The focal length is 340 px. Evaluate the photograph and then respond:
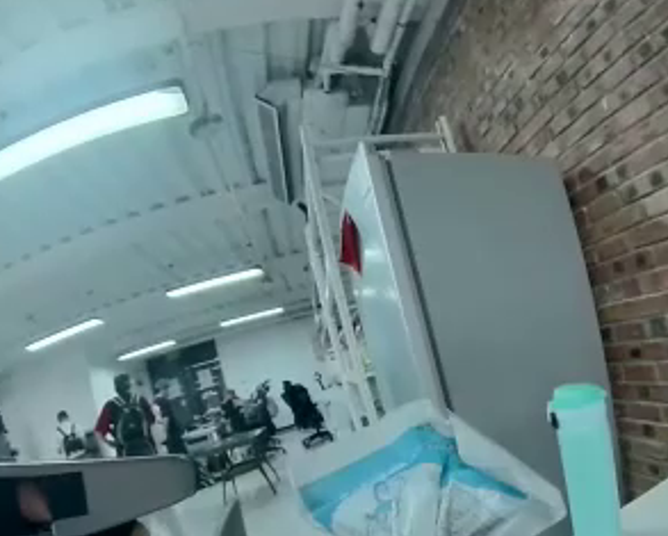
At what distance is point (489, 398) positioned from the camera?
0.644m

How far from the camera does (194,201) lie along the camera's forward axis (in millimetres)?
3291

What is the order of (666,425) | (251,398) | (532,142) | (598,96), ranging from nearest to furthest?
(666,425)
(598,96)
(532,142)
(251,398)

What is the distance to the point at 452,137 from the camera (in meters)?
1.444

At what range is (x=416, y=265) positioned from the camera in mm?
721

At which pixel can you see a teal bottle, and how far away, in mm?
(587,470), 260 mm

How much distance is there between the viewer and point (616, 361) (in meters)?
0.719

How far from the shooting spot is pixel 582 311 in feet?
2.380

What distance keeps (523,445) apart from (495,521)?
73.8cm

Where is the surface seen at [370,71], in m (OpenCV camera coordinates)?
(0.136, -1.028, 1.828)

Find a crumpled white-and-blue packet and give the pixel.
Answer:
(420, 514)

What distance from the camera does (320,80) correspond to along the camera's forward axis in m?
2.070

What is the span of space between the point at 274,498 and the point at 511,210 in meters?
3.242

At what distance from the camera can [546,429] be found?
0.628 meters

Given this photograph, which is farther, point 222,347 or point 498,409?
point 222,347

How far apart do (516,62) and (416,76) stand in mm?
911

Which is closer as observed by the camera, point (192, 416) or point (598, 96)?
point (598, 96)

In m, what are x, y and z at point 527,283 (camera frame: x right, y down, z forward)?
(0.444, 0.018, 0.731)

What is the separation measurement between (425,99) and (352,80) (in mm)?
418
